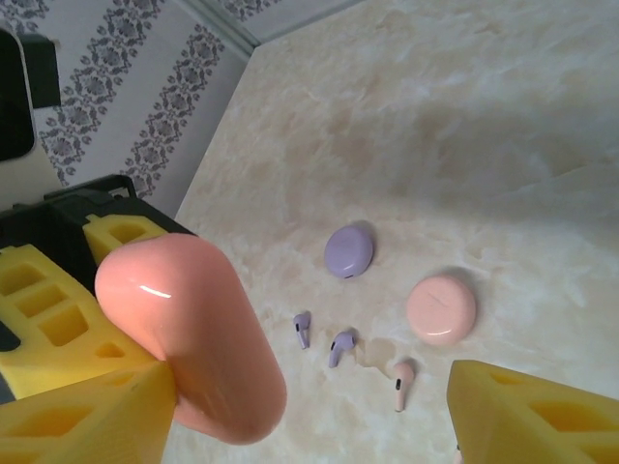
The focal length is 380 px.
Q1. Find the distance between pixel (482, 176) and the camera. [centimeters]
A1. Seen from the camera, pixel (482, 176) lies at a depth of 30 cm.

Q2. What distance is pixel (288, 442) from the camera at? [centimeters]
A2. Relative to the camera, pixel (288, 442) sits at a depth of 33 cm.

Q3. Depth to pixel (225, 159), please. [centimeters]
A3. Pixel (225, 159) sits 65 cm from the camera.

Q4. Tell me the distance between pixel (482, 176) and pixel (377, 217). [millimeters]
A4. A straight line from pixel (482, 176) to pixel (377, 217) would be 98 mm long.

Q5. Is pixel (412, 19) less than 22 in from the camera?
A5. yes

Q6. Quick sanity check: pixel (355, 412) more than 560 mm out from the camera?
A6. no

